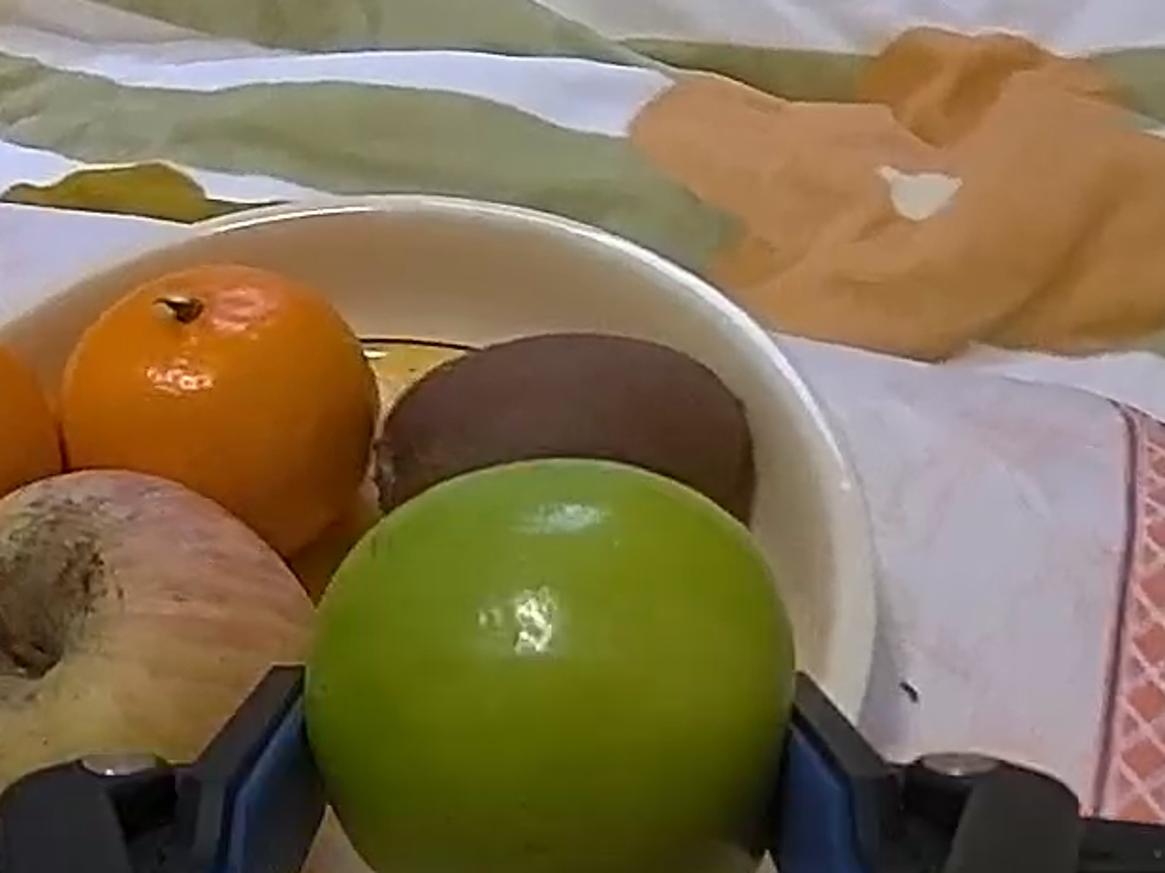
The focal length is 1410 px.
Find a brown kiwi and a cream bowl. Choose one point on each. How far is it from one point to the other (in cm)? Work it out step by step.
Brown kiwi: pixel (574, 416), depth ≈ 24.4 cm
Cream bowl: pixel (810, 416), depth ≈ 24.6 cm
Offset in the image plane ≈ 4.2 cm
Depth offset = 24.6 − 24.4 = 0.2 cm
Distance = √(offset in the image plane² + depth offset²) = √(4.2² + 0.2²) = 4.2 cm
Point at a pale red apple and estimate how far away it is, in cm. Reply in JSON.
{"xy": [85, 633], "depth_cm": 18.2}
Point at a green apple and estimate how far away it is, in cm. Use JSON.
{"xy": [550, 708], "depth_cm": 11.5}
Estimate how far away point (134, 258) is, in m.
0.298
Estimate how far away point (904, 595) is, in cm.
25.3
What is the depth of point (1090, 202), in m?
0.583
